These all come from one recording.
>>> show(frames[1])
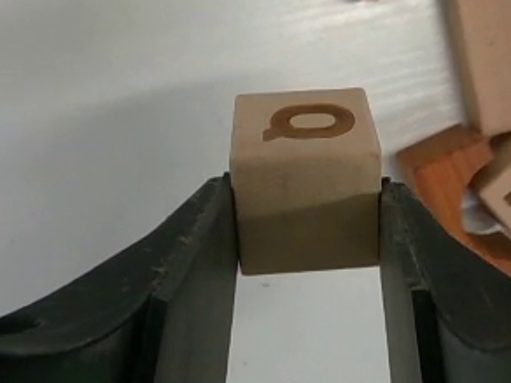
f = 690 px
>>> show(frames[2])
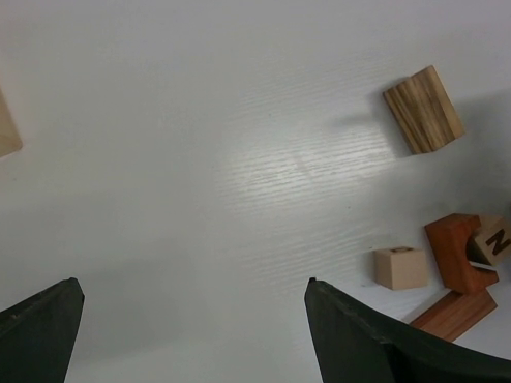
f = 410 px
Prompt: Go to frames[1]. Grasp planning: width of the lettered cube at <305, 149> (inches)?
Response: 1.2 inches

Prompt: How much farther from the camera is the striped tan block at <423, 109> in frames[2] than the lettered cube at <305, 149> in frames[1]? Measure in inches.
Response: 6.9 inches

